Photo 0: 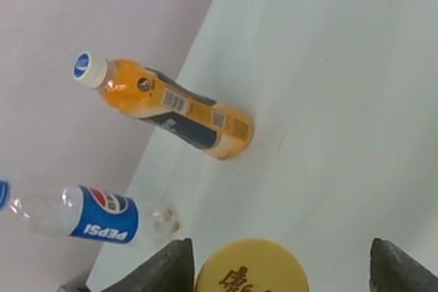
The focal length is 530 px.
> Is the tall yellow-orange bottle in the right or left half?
Left.
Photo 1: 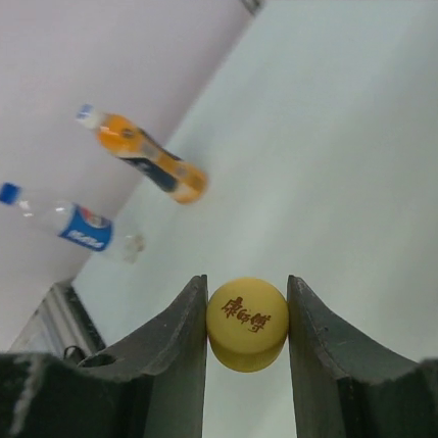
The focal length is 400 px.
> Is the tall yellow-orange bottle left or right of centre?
Left.
